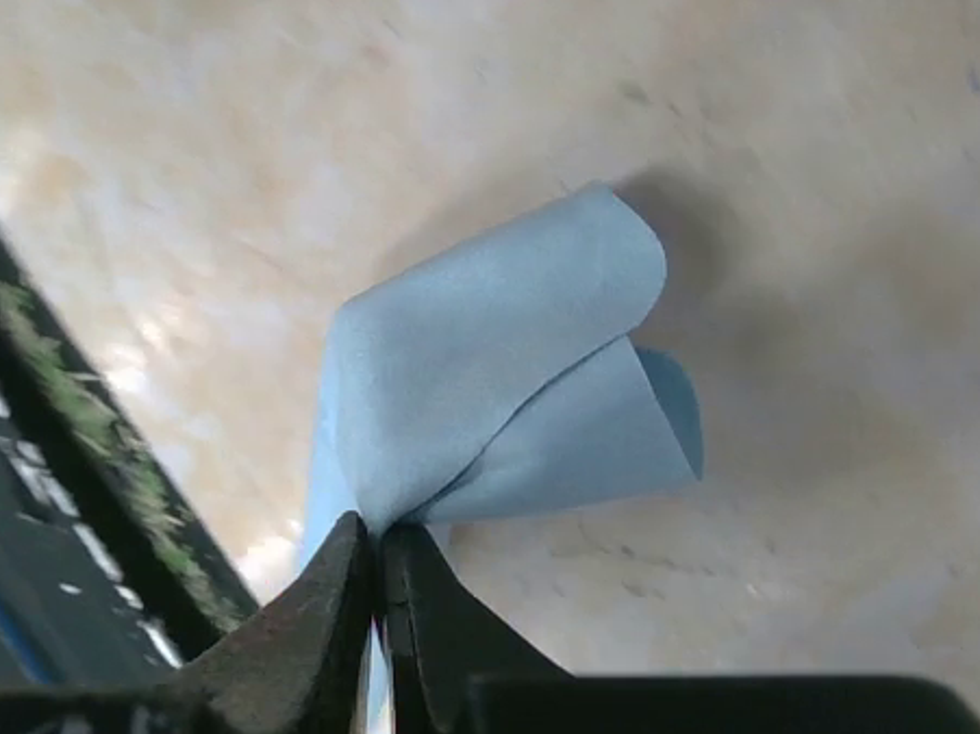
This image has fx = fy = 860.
quick check: the light-blue cloth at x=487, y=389 left or right of the tool tip
Answer in a sentence. Answer: That's right.
What distance along the pointing axis separates the jaws from the light-blue cloth? Tell me briefly. Answer: Approximately 0.8 cm.
